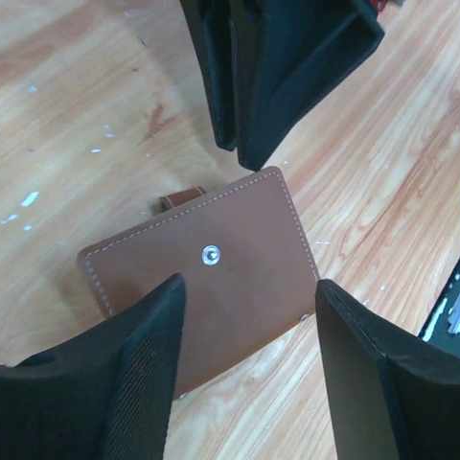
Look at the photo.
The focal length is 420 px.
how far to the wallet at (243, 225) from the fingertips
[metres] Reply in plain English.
Something like 0.051 metres.
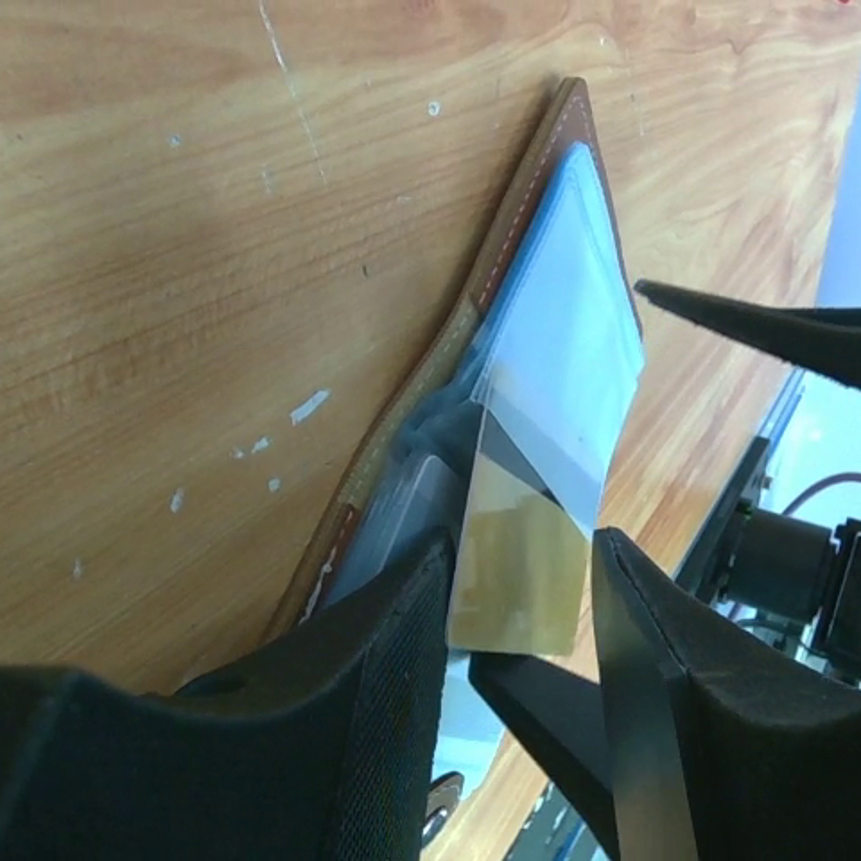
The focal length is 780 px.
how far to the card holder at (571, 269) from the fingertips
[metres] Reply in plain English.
Something like 0.061 metres.
